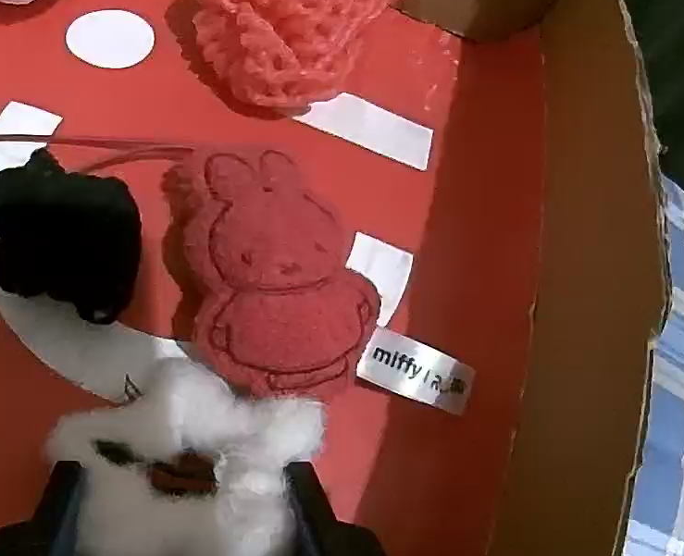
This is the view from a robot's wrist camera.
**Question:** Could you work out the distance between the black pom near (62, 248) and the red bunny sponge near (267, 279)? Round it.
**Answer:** 5 cm

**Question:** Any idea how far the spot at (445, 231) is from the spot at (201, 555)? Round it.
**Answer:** 12 cm

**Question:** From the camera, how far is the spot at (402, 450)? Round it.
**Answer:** 15 cm

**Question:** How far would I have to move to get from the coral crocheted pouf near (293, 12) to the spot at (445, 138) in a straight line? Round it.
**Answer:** 8 cm

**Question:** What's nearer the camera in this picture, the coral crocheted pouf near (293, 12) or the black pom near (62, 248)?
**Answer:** the black pom

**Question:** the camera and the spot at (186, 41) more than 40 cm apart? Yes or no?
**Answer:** no

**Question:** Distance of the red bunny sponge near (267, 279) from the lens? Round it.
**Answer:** 13 cm

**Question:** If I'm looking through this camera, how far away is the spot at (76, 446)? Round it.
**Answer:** 11 cm

